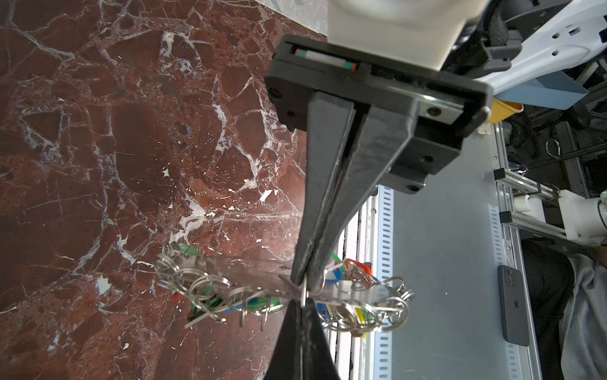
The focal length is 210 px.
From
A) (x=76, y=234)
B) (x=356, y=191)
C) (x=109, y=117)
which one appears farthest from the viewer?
(x=109, y=117)

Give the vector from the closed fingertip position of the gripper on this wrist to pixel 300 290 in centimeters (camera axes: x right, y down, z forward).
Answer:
(0.0, -0.5, 1.0)

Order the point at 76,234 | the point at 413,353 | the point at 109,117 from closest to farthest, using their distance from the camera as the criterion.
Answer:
1. the point at 76,234
2. the point at 109,117
3. the point at 413,353

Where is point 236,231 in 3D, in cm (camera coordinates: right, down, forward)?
(-10.7, 6.4, 34.8)

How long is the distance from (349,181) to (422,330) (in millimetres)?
486

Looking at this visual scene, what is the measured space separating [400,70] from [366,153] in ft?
0.13

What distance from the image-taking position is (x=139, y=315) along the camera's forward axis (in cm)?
28.2

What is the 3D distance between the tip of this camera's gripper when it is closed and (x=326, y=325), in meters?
0.03

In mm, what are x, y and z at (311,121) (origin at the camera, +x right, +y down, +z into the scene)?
(4, -28, 93)

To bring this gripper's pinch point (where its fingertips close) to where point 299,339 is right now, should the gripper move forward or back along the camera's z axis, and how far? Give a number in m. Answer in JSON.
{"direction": "back", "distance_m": 0.023}

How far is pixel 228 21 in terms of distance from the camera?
436 millimetres

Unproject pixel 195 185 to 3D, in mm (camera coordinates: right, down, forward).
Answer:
(-171, -5, 342)

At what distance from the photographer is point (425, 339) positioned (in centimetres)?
42.6

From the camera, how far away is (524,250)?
0.66 meters

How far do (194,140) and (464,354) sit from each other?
2.198ft

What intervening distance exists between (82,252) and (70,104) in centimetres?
20.0

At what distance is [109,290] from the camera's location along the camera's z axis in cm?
27.7

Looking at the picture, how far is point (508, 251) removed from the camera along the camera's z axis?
58.3 centimetres

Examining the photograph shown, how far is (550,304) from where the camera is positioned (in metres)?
0.64

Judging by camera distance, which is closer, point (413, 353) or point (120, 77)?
point (120, 77)

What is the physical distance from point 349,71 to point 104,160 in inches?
14.62

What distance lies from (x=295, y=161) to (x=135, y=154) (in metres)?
0.26

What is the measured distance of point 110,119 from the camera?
0.32 meters

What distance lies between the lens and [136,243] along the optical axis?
11.73 inches

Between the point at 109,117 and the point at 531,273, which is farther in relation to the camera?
the point at 531,273

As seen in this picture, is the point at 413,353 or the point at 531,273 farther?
the point at 531,273

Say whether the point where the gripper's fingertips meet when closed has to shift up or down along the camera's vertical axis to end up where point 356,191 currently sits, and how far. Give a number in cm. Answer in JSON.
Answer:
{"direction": "up", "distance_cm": 5.0}
